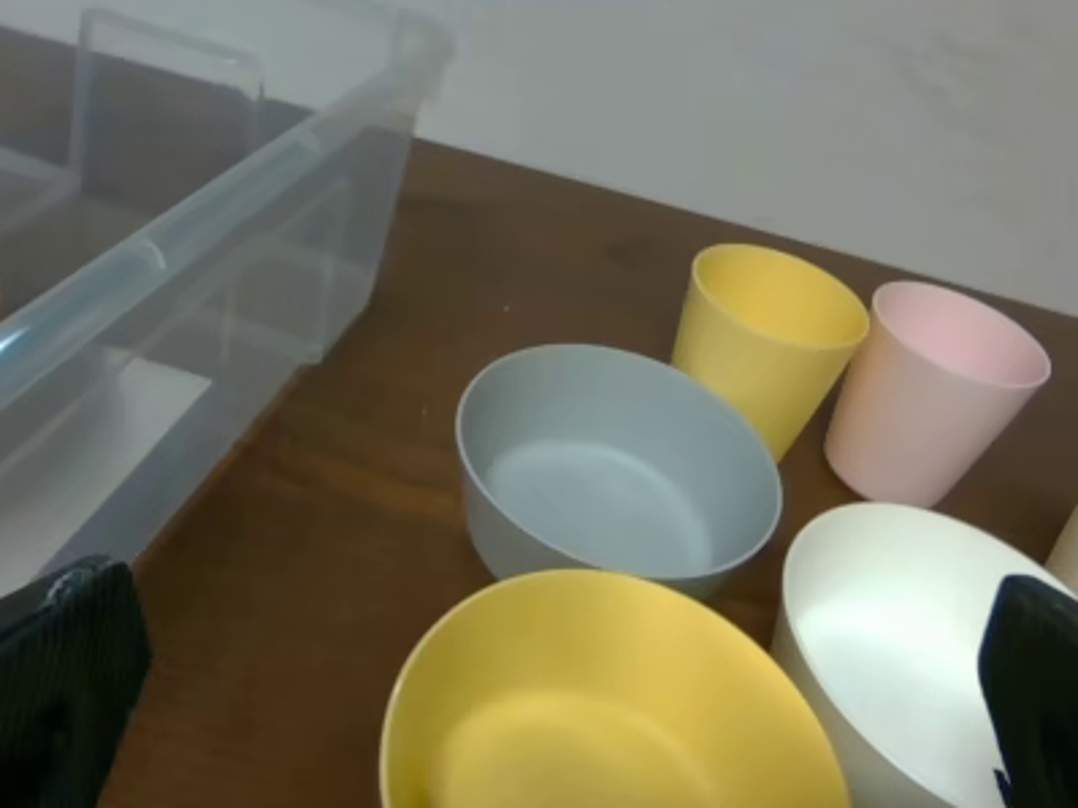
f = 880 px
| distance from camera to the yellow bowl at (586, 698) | 27.0 centimetres |
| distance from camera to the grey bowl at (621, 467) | 36.8 centimetres |
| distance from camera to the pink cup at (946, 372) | 34.1 centimetres |
